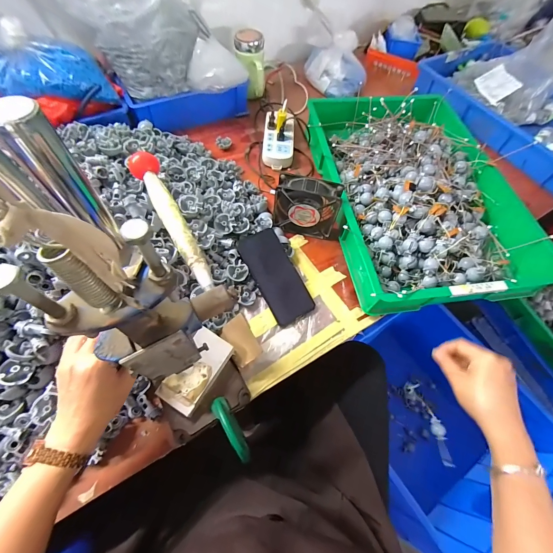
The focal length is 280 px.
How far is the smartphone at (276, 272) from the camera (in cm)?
50.0
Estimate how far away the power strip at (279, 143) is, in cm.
70.4
